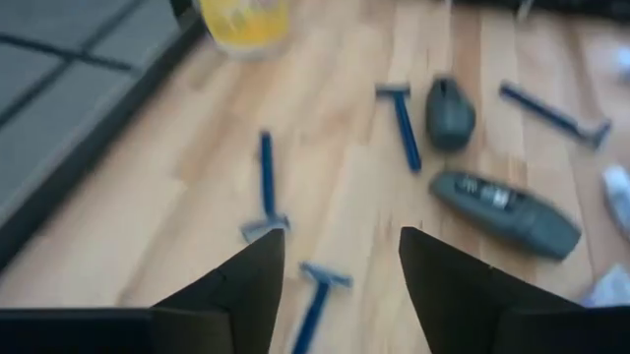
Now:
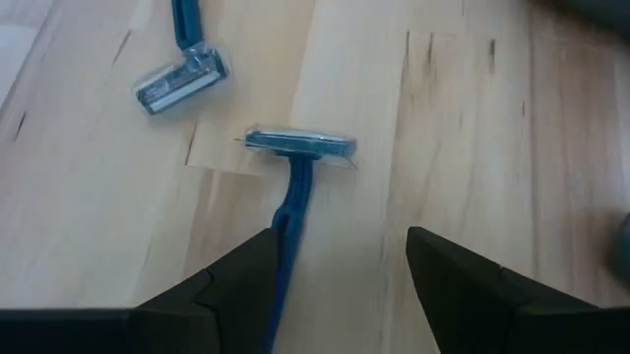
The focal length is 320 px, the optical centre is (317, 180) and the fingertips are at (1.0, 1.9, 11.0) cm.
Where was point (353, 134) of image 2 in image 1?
[347, 270]
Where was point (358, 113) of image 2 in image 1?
[350, 257]
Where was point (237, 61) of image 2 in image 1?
[293, 219]
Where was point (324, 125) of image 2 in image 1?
[332, 259]
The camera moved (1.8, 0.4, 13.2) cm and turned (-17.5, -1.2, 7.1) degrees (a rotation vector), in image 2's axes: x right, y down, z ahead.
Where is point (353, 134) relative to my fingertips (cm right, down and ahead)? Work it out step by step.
In image 1: (347, 270)
Lens distortion: small, but there's too little parallax to triangulate reliably
Depth ≈ 12.9 cm
Right of the camera = (x - centre x) × depth / focal length = (353 - 317) × 12.9 / 320 = 1.5 cm
Down from the camera = (y - centre y) × depth / focal length = (134 - 180) × 12.9 / 320 = -1.9 cm
Offset = (right, down, depth) - fingertips = (1.5, -1.9, 12.9) - (1.0, 1.9, 11.0) = (0.5, -3.8, 1.9) cm
Is that point where the fingertips would close? no
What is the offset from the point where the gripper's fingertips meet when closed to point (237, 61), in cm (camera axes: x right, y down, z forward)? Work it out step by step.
In image 1: (293, 219)
Lens distortion: small
With the camera's turn undone = (293, 219) rotated by (17.5, 1.2, -7.1) degrees = (299, 123)
Parallax in x = 299 - 237 = 62 px
Pixels from centre = 299 - 317 = -18 px
Depth = (focal length × move right - pixels from centre × move ahead) / parallax = (320 × 1.8 - (-18) × 13.2) / 62 = (576 - (-237.6)) / 62 = 813.6 / 62 = 13.1 cm
Right of the camera = (x - centre x) × depth / focal length = (237 - 317) × 13.1 / 320 = -3.3 cm
Down from the camera = (y - centre y) × depth / focal length = (61 - 180) × 13.1 / 320 = -4.9 cm
Offset = (right, down, depth) - fingertips = (-3.3, -4.9, 13.1) - (1.0, 1.9, 11.0) = (-4.3, -6.8, 2.1) cm
Is that point where the fingertips would close? no
